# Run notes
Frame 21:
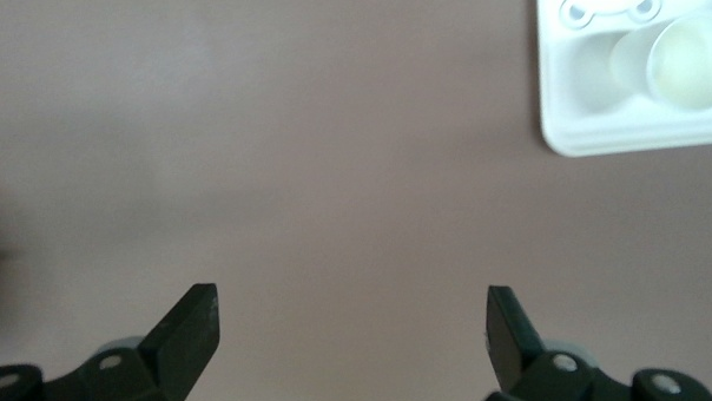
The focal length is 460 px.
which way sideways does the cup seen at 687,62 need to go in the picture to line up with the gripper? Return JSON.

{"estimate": "left"}

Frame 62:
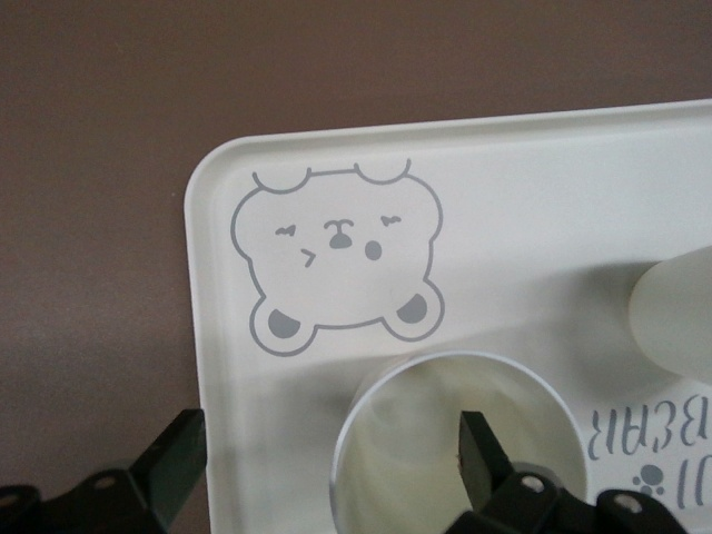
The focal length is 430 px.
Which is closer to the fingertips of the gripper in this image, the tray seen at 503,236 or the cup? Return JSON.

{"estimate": "tray"}

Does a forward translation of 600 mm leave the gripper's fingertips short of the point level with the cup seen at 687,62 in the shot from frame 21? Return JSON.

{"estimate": false}

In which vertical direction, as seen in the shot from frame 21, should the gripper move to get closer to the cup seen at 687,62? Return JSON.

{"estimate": "up"}

